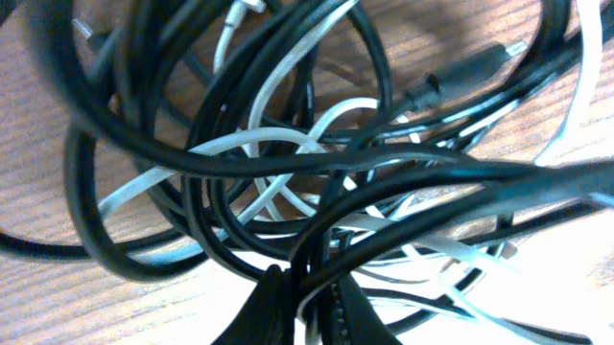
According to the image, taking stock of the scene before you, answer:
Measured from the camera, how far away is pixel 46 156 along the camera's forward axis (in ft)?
0.360

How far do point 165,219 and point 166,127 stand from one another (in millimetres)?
35

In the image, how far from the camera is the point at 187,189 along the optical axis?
0.094m

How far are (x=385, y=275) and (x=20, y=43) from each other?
155 mm

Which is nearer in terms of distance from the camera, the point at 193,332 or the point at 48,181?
the point at 48,181

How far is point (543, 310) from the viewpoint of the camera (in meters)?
0.151

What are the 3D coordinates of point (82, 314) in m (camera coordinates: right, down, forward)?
(-0.092, 0.057, 0.125)

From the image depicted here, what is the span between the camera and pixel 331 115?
110mm

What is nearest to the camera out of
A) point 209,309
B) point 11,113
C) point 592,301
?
point 11,113

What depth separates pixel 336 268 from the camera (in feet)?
0.257

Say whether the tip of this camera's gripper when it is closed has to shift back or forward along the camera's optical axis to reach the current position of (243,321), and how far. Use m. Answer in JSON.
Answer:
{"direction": "back", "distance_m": 0.032}

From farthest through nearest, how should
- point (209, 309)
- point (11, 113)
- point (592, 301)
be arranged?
1. point (592, 301)
2. point (209, 309)
3. point (11, 113)

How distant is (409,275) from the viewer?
0.133 m

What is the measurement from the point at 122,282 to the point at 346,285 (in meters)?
0.096

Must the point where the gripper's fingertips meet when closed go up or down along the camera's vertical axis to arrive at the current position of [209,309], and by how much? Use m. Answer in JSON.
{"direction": "down", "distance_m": 0.024}

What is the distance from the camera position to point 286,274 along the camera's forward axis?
0.086 m

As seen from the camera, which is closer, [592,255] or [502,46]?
[502,46]

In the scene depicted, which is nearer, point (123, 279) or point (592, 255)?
point (123, 279)

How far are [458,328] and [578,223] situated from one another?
0.241 feet

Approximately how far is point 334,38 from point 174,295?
0.119m

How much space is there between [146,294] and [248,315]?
83mm

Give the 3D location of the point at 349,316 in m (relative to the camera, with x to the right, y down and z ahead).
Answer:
(0.008, 0.030, 0.065)

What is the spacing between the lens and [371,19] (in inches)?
4.39

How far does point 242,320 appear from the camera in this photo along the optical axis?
0.208 ft

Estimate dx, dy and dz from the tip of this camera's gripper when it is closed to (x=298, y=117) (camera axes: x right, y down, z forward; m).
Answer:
(-0.003, -0.054, 0.018)

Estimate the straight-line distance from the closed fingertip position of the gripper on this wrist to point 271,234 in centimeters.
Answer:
2.5

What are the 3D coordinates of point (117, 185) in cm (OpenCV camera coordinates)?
(-7.1, 0.5, 11.4)
